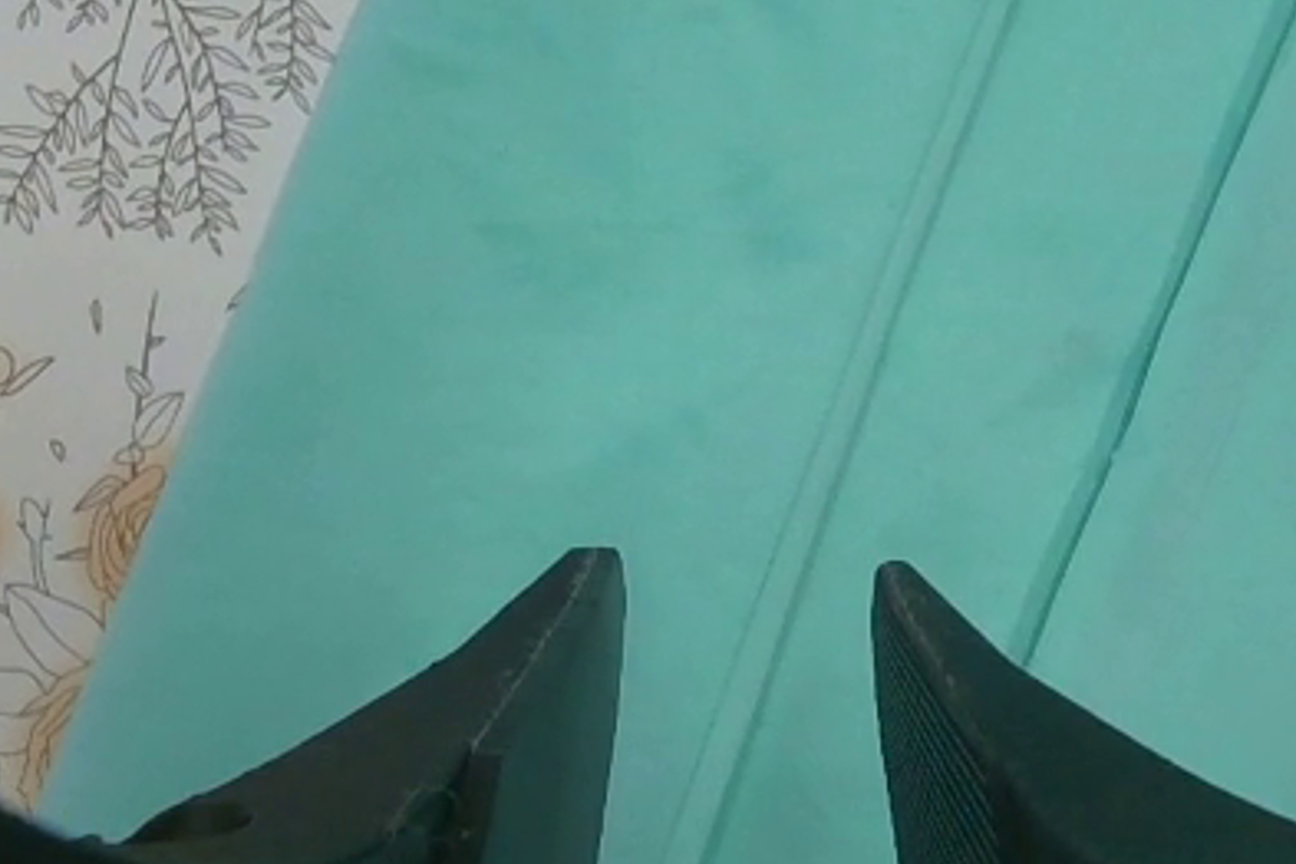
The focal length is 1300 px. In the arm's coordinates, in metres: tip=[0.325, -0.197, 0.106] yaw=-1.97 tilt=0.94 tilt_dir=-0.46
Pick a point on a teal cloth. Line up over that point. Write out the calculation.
Teal cloth: pixel (1043, 110)
Spot straight below the gripper: (699, 553)
Offset right in the picture ≈ 0.065 m
Offset up in the picture ≈ 0.085 m
Picture right, in the arm's axes = (cos(yaw), sin(yaw)) = (cos(-1.97), sin(-1.97)) = (-0.389, -0.921)
Picture up, in the arm's axes = (-sin(yaw), cos(yaw)) = (0.921, -0.389)
Move = offset right * picture right + offset up * picture up = 0.065 * (-0.389, -0.921) + 0.085 * (0.921, -0.389) = (0.053, -0.093) m
Goal = tip + move = (0.325, -0.197) + (0.053, -0.093) = (0.378, -0.290) m
Length of the move = sqrt(0.053^2 + (-0.093)^2) = 0.107 m
Already lined up (within 0.02 m)? 0.107 >= 0.02, so no
